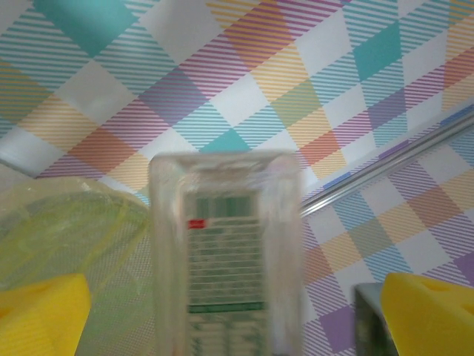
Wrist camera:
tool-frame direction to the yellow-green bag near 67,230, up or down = Down.
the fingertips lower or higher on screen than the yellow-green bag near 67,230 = Lower.
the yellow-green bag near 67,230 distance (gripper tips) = 20.9 centimetres.
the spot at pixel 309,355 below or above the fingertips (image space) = Below.
